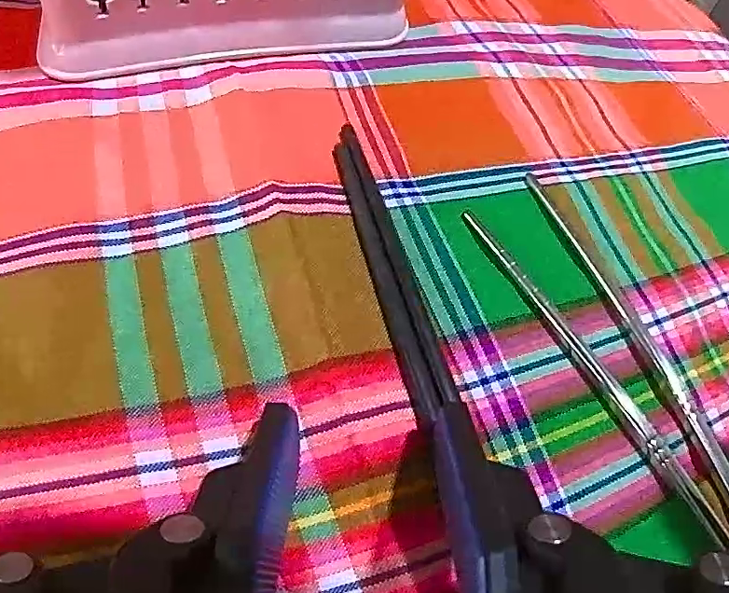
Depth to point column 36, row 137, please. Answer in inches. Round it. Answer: About 6 inches
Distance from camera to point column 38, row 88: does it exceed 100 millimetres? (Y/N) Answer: Y
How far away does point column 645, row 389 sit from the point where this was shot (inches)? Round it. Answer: About 6 inches
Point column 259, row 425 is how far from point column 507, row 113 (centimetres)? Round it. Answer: About 15 centimetres
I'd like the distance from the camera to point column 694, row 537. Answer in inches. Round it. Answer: About 5 inches
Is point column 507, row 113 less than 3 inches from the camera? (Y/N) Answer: N
